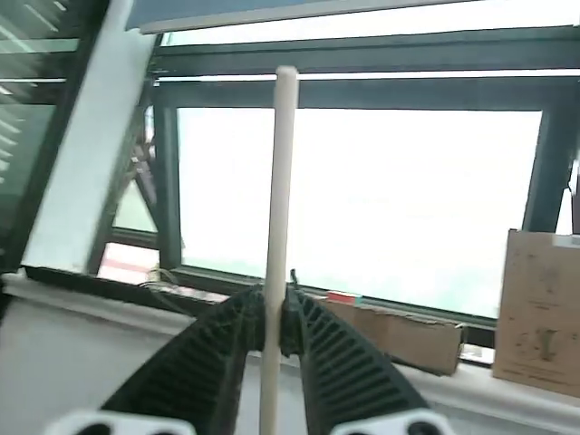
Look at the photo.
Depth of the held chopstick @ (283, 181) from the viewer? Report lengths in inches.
4.8 inches.
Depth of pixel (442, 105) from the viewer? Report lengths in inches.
25.0 inches.
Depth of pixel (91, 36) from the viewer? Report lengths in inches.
28.6 inches.
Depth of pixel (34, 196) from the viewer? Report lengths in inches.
28.0 inches.
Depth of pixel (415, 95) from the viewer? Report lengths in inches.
25.2 inches.
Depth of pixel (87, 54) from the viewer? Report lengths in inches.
28.6 inches.
